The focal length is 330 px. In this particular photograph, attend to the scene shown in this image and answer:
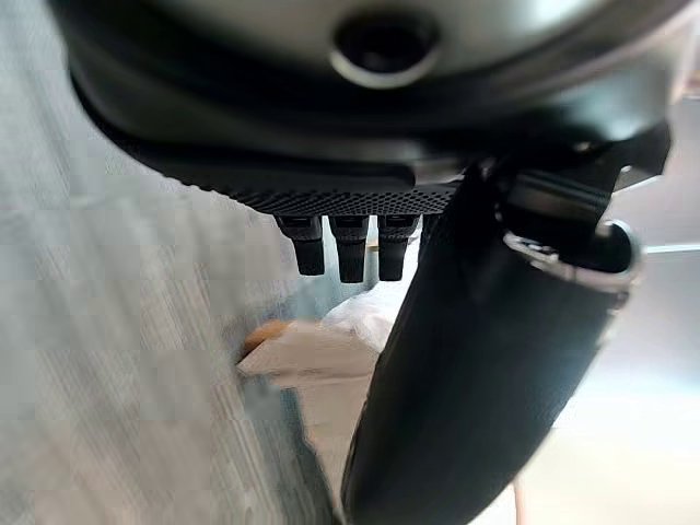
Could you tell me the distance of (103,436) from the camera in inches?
24.37

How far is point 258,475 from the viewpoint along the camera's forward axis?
1045mm

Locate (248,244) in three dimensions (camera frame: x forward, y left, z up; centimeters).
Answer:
(101.8, 35.9, 9.5)

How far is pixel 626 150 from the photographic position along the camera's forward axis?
0.204ft

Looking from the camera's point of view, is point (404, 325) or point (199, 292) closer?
point (404, 325)

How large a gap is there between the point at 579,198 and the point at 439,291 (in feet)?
0.099

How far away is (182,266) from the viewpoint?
788 millimetres

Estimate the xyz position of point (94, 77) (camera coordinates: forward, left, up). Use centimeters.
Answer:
(4.9, 4.1, 3.0)

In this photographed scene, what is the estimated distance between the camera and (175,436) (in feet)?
2.504

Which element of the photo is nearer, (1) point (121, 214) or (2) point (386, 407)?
(2) point (386, 407)

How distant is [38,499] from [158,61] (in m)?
0.796

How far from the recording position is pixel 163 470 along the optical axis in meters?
0.731

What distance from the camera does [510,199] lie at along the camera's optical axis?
2.44 inches

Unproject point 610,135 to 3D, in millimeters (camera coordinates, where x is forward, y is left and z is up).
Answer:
(61, -45, 26)

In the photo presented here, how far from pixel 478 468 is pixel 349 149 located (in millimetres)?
63

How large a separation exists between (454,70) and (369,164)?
0.022m

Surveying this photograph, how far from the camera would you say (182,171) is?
0.069 meters

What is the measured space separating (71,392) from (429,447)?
2.464ft

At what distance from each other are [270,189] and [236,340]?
0.969 meters

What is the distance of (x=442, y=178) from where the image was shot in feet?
0.241

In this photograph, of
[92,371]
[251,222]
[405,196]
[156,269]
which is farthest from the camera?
[251,222]

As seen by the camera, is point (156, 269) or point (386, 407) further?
point (156, 269)

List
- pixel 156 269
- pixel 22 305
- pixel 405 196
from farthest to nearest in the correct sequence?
1. pixel 156 269
2. pixel 22 305
3. pixel 405 196
